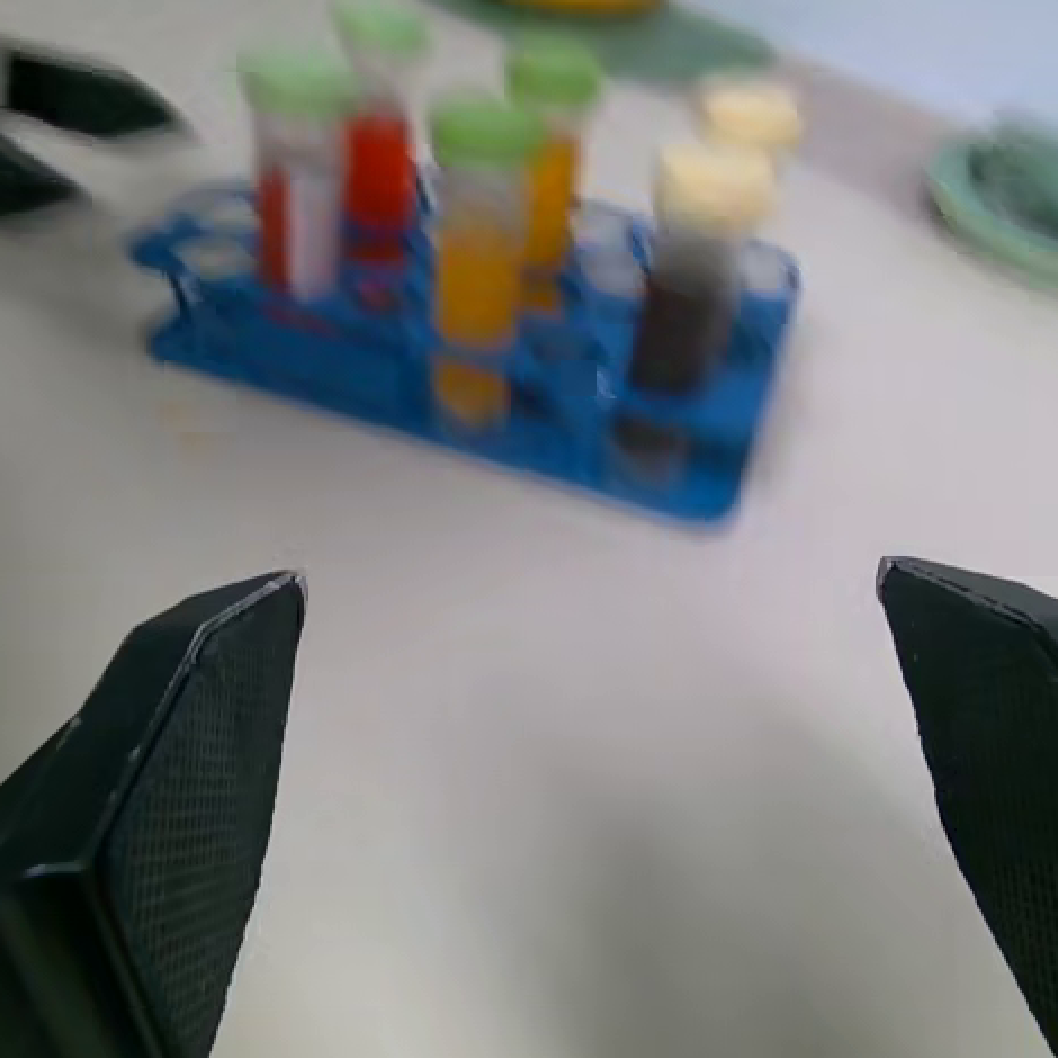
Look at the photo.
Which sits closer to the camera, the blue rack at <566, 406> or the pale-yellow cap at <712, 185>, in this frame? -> pale-yellow cap
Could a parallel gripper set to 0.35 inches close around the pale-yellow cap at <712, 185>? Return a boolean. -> False
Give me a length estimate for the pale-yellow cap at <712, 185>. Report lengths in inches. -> 1.2
